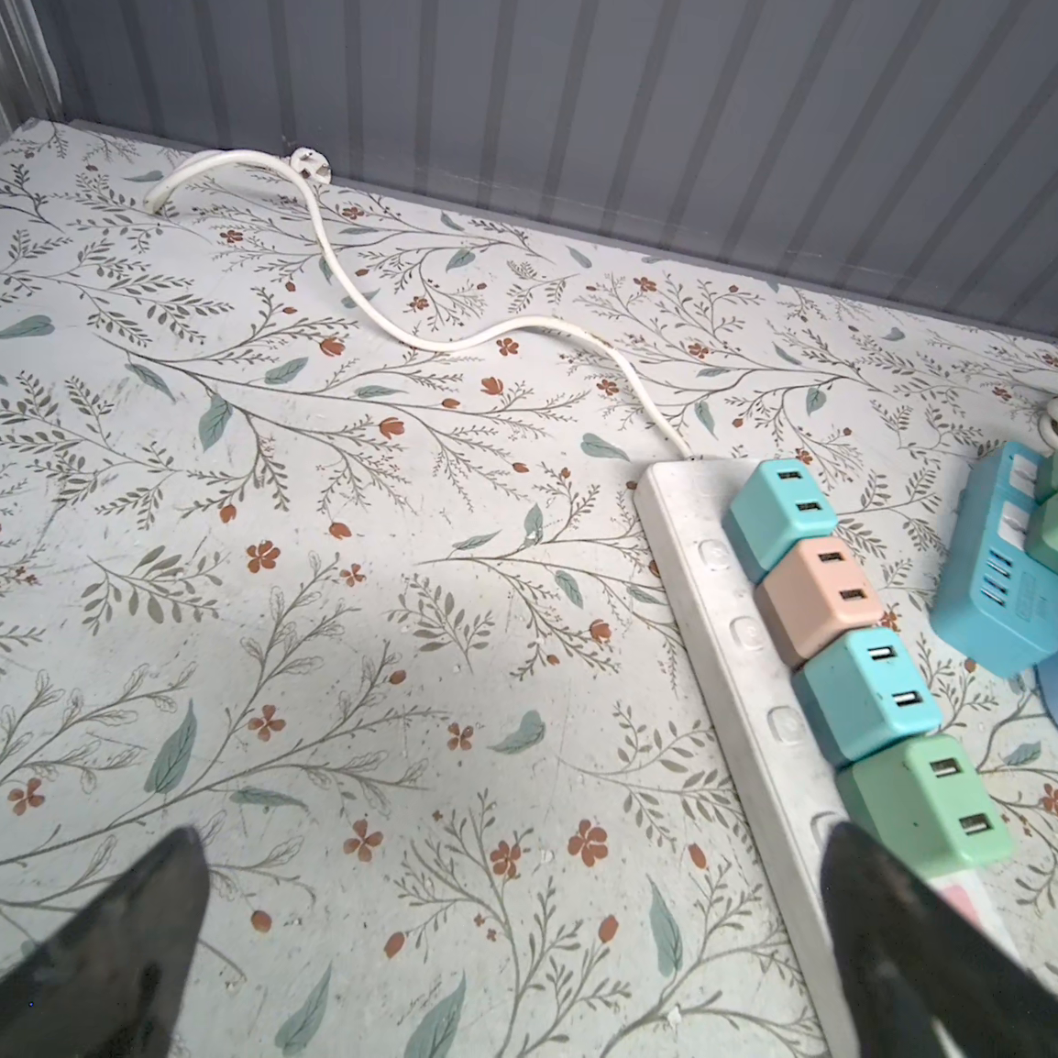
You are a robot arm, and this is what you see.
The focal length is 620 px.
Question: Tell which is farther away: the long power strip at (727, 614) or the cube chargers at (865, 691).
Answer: long power strip

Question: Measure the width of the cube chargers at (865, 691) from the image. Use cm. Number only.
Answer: 5

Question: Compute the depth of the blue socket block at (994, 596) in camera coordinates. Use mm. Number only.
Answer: 336

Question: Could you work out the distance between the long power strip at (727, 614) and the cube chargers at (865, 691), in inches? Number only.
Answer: 3

